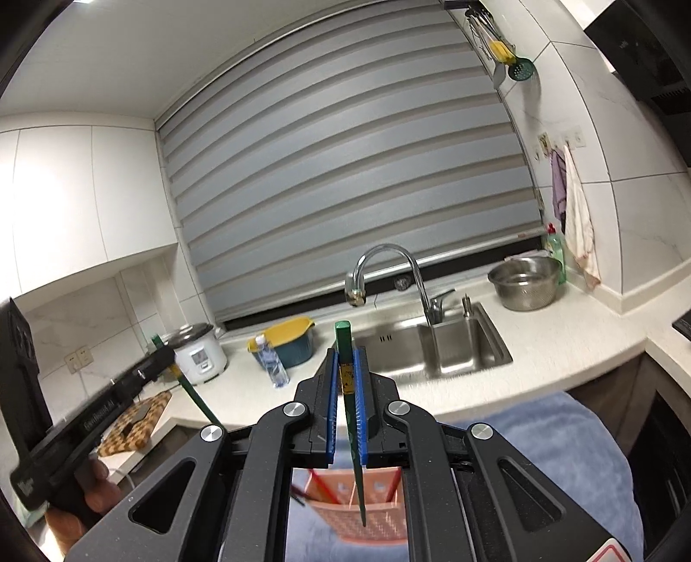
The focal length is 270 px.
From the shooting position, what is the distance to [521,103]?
0.628 metres

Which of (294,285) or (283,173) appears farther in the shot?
(294,285)

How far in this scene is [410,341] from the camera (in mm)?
988

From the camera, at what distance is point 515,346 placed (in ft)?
1.923

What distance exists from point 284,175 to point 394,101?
1.837 feet

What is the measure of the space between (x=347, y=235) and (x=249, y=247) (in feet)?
1.560

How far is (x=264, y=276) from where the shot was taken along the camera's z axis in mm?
1216

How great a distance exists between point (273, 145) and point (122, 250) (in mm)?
840

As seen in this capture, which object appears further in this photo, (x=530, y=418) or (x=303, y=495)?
(x=530, y=418)

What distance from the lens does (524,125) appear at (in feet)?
2.278

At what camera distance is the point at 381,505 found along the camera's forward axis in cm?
24.3

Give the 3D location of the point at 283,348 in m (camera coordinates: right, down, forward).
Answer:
(-0.219, 0.199, 0.890)

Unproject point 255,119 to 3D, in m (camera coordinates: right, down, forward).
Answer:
(-0.423, -0.791, 1.000)

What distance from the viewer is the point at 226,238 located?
120.9cm

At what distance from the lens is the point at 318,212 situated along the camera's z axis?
107.1 centimetres

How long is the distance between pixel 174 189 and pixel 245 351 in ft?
3.254

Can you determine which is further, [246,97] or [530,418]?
[246,97]
